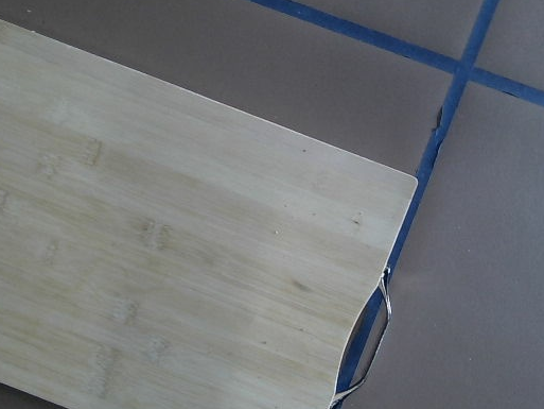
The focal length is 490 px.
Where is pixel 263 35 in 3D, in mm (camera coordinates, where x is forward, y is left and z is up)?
(358, 6, 121)

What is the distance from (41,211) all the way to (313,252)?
194 millimetres

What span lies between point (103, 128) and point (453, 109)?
0.249 m

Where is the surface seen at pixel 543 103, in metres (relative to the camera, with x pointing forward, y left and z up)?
(0.346, -0.194, 0.072)

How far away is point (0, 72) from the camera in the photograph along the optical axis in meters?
0.357

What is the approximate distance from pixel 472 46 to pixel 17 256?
357 millimetres

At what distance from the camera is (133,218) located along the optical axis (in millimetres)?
350

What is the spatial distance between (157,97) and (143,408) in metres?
0.221

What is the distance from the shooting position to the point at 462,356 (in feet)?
1.145

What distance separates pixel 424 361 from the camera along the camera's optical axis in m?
0.350

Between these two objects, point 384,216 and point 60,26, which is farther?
point 60,26

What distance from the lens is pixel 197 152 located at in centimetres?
34.9

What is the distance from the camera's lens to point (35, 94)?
1.166ft

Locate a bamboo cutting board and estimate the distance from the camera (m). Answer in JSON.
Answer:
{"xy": [165, 267], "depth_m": 0.349}

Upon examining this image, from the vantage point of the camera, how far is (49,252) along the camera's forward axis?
1.160 feet

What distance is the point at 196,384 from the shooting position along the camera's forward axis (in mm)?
347
